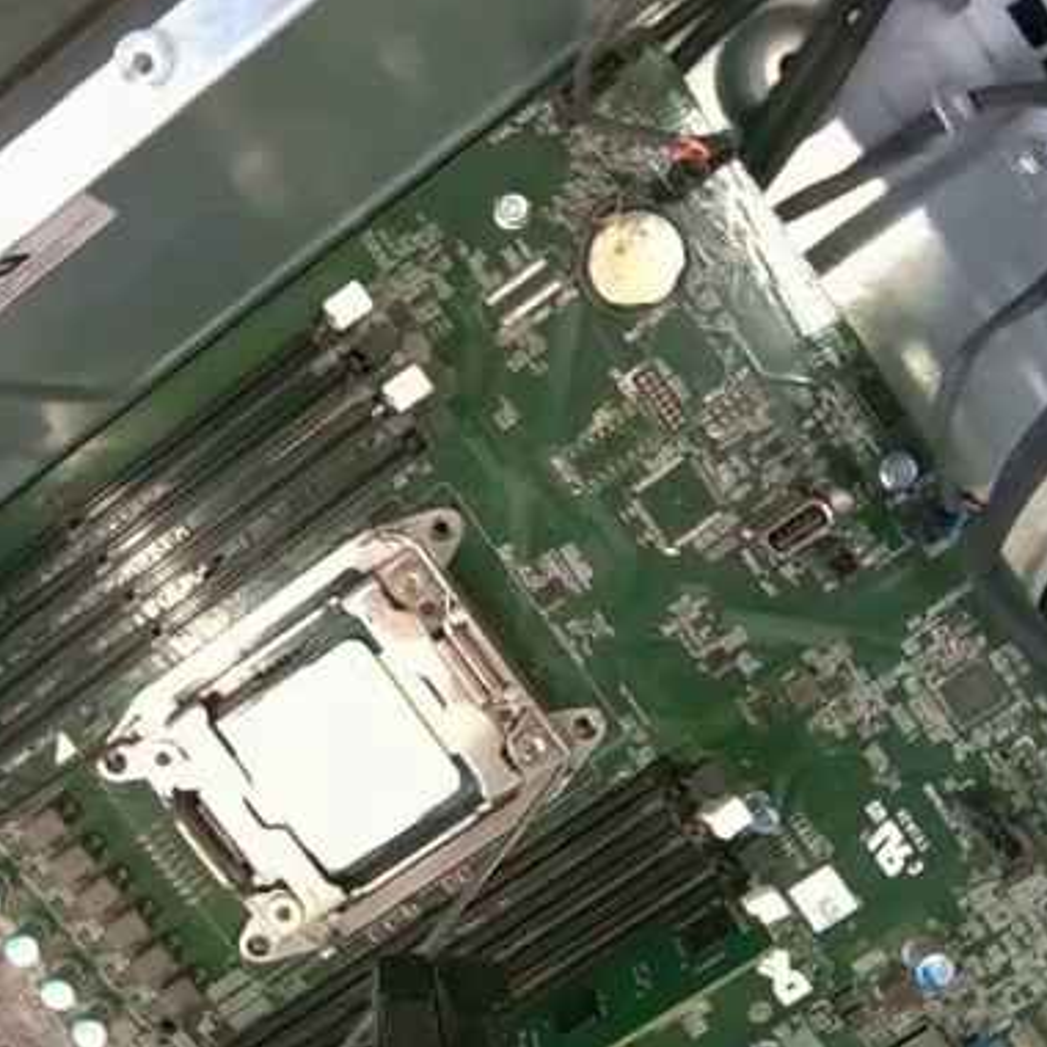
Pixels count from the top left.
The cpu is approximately four centimetres in width.
